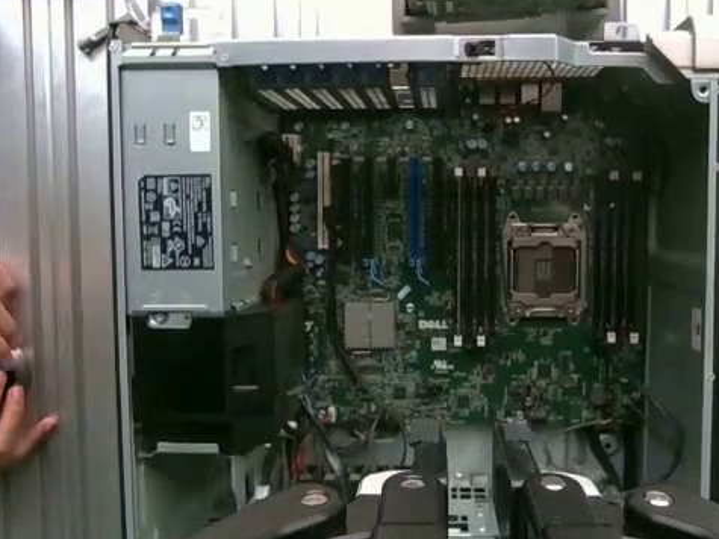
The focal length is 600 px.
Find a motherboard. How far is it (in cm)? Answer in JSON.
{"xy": [469, 230], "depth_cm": 53.3}
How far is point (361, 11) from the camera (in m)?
0.54
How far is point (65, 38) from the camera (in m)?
0.55
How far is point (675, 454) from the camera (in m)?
0.45
